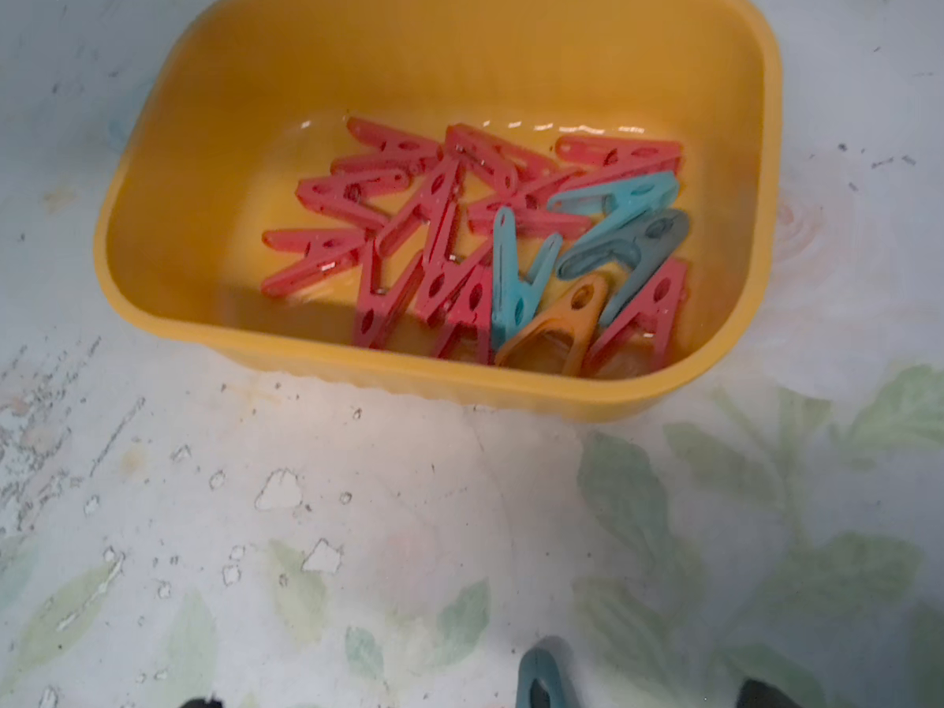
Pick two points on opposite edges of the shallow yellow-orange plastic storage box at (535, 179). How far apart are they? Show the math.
Actual size ≈ 24.7 cm
Endpoints: (139, 119), (775, 216)
Apparent size = √((775 - 139)² + (216 - 119)²) = 643 px
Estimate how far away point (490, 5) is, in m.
0.230
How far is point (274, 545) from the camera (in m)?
0.231
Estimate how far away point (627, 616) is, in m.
0.201
